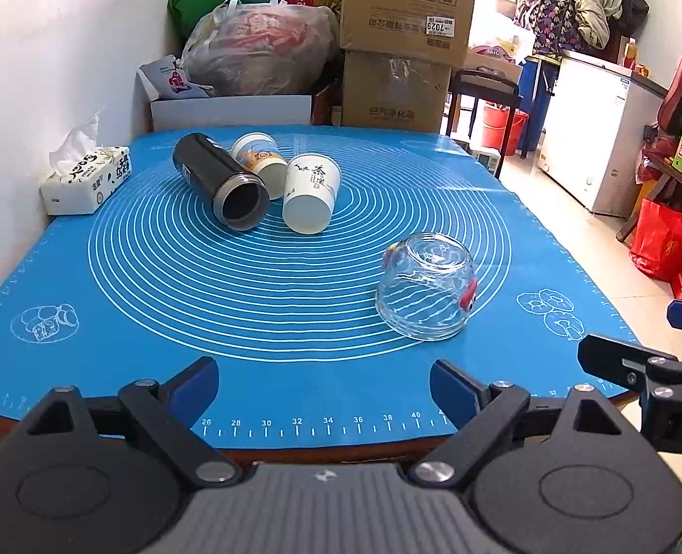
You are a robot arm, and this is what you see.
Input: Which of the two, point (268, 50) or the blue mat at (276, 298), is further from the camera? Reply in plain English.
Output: Point (268, 50).
